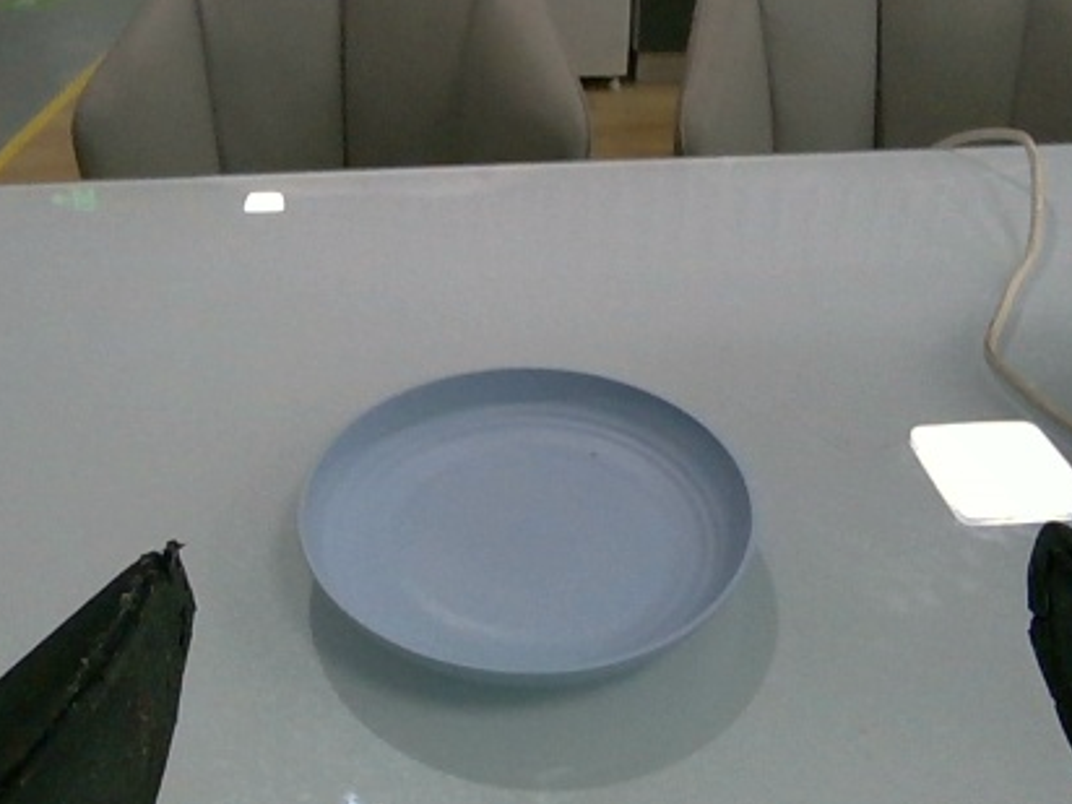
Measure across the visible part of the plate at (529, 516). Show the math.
True size ≈ 19.3 cm
Edges: (300, 526), (753, 526)
Size in the image = 753 - 300 = 453 px
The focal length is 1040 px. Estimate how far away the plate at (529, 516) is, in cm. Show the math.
Depth = focal length × true size / size in the image = 1040 × 19.3 / 453 = 44.3 cm
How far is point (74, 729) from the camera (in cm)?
7.7
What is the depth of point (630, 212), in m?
0.77
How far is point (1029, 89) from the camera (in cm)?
99.5
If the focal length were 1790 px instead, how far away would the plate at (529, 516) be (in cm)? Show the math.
Depth = focal length × true size / size in the image = 1790 × 19.3 / 453 = 76.3 cm
